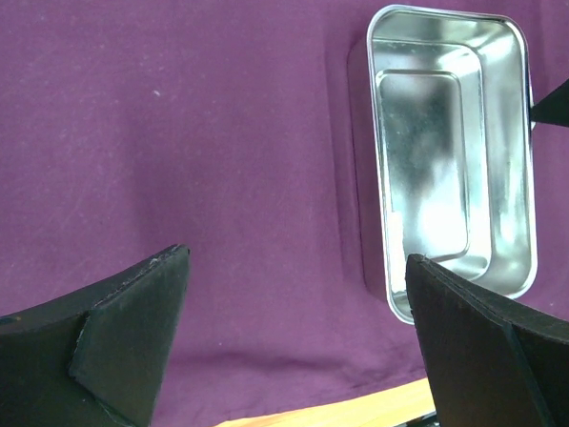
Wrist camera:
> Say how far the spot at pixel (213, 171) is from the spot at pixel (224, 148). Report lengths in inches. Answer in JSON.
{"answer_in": 0.7}
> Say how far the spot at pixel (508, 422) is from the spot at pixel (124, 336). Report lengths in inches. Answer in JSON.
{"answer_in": 3.6}
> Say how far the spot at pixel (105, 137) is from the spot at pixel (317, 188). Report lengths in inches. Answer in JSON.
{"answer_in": 6.2}
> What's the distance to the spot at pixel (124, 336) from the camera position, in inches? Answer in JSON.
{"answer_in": 3.9}
